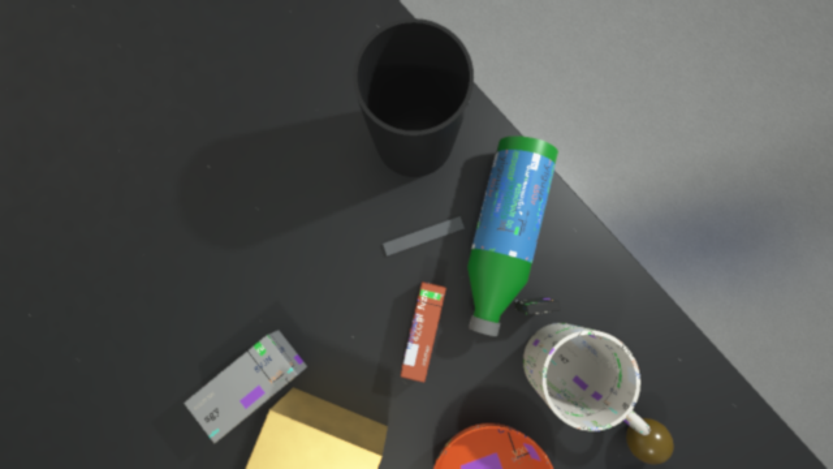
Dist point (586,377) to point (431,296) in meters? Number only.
0.191
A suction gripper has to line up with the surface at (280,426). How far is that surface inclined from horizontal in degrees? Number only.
0
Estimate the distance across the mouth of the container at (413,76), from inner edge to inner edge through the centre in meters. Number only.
0.087
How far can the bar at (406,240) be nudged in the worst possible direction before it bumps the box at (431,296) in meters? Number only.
0.040
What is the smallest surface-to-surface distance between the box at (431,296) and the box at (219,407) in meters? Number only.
0.103
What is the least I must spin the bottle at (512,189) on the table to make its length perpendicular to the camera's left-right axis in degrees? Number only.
15
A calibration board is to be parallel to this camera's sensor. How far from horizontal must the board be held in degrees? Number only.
5
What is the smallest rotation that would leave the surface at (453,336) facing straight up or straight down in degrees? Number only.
0
